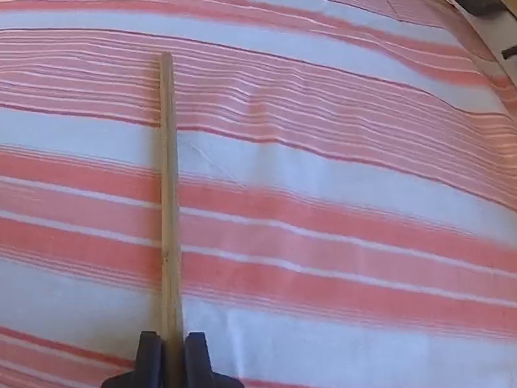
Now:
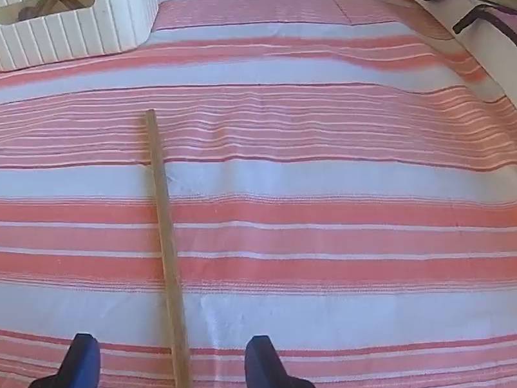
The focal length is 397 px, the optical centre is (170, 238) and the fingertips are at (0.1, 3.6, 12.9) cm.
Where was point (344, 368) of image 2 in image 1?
out of view
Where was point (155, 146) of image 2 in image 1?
[168, 105]
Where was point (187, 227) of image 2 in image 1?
[217, 217]
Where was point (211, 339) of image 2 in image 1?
[236, 365]
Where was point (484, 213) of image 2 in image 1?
out of view
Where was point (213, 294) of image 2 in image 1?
[241, 307]
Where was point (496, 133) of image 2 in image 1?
out of view
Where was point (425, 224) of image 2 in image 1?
[464, 260]
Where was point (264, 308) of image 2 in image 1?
[297, 333]
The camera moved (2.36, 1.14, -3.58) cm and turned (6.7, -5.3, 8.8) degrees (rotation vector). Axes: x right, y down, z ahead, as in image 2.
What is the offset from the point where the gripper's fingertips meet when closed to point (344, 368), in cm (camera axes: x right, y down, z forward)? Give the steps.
Match in image 1: out of view, so can't triangulate
Depth by eye ≈ 13.6 cm
Right of the camera ≈ 6.7 cm
Down from the camera ≈ 5.0 cm
Offset = (right, down, depth) - fingertips = (6.7, 5.0, 13.6) - (0.1, 3.6, 12.9) = (6.6, 1.4, 0.7) cm
Between the fingers? no
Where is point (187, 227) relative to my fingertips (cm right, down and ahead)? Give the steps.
Match in image 1: (217, 217)
Lens distortion: small
Corrected for the turn = (217, 217) rotated by (-6.7, 5.3, -8.8) degrees = (254, 253)
Disparity in x = 254 - 187 = 67 px
Pixels from centre = 254 - 170 = 84 px
Depth = (focal length · move right - pixels from centre · move ahead) / disparity = (397 · 2.36 - 84 · (-3.58)) / 67 = (936.92 - (-300.72)) / 67 = 1237.64 / 67 = 18.5 cm
Right of the camera = (x - centre x) · depth / focal length = (187 - 170) · 18.5 / 397 = 0.8 cm
Down from the camera = (y - centre y) · depth / focal length = (227 - 238) · 18.5 / 397 = -0.5 cm
Offset = (right, down, depth) - fingertips = (0.8, -0.5, 18.5) - (0.1, 3.6, 12.9) = (0.7, -4.1, 5.6) cm
Between the fingers? no
